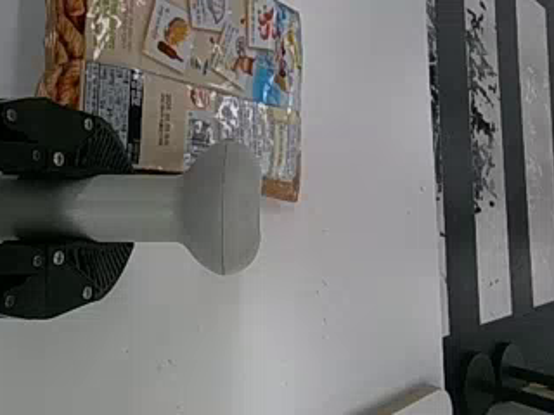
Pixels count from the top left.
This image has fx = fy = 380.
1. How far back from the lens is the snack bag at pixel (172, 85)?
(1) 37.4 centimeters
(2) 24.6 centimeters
(2) 24.6 centimeters
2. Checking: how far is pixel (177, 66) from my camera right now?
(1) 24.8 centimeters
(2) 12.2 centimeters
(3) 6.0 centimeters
(1) 24.8 centimeters
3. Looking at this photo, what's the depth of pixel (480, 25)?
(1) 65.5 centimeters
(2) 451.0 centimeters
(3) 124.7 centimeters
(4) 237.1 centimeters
(4) 237.1 centimeters
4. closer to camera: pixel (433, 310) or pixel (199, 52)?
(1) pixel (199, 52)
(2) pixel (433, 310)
(1) pixel (199, 52)
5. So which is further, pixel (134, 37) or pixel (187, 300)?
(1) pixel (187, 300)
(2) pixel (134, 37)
(1) pixel (187, 300)
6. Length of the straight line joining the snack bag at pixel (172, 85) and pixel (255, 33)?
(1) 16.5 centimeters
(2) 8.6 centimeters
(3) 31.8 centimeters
(2) 8.6 centimeters
